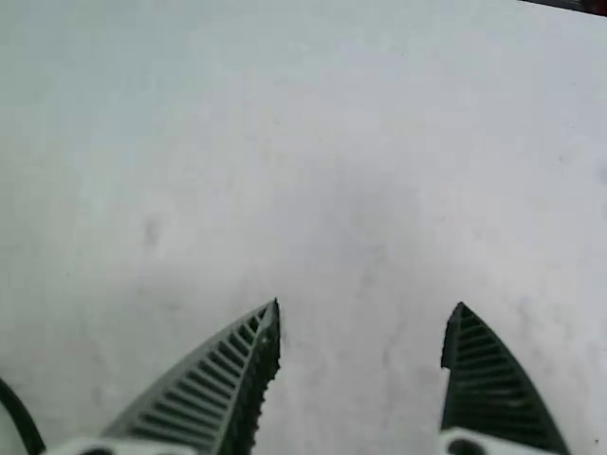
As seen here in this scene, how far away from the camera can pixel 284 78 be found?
10.27 inches

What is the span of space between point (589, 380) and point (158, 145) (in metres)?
0.237

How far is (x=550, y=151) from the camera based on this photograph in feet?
0.833

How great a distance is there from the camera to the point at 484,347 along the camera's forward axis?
0.348ft

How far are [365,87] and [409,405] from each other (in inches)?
7.14

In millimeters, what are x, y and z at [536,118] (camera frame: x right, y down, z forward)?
(143, -68, 266)

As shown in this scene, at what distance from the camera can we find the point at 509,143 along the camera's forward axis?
25.4cm

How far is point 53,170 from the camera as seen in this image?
214 mm

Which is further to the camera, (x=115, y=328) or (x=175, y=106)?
(x=175, y=106)

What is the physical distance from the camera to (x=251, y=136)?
23.7 centimetres

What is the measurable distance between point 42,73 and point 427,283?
0.240m

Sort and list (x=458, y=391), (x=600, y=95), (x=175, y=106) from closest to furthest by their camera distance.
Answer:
(x=458, y=391)
(x=175, y=106)
(x=600, y=95)

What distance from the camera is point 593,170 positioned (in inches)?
9.85

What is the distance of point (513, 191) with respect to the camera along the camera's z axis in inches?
9.34

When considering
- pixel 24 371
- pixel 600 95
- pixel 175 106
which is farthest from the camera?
pixel 600 95

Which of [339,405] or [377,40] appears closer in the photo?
[339,405]

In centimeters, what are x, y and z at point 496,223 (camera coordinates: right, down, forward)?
(10.1, -0.3, 22.7)

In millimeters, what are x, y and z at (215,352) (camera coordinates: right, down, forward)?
(-21, 29, 99)

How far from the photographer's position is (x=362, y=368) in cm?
18.5

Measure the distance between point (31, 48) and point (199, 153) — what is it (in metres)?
0.125

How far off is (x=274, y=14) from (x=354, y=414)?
248 millimetres

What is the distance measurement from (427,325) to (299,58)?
17.9 cm

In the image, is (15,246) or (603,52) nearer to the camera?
(15,246)
